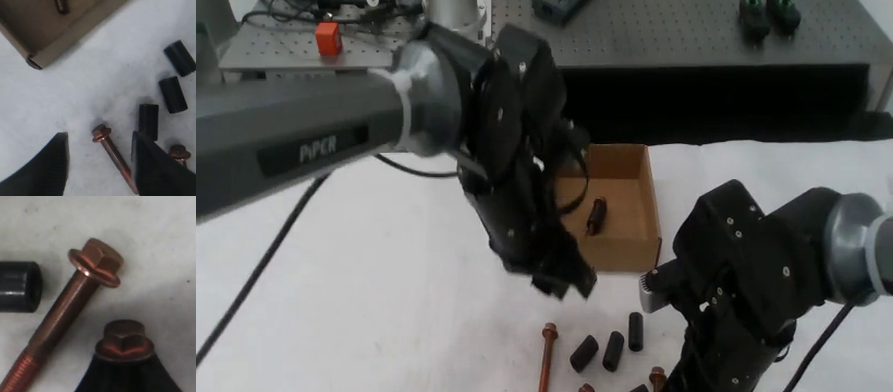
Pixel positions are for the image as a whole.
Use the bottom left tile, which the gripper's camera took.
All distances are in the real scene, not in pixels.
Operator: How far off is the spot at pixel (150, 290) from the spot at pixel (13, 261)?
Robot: approx. 2 inches
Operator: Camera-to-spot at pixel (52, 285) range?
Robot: approx. 4 inches
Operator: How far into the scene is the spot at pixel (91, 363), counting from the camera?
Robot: approx. 4 inches
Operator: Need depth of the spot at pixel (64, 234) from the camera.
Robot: approx. 4 inches
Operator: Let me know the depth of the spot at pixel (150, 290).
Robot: approx. 4 inches
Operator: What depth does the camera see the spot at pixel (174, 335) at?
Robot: approx. 4 inches
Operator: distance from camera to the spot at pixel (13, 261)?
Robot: approx. 4 inches
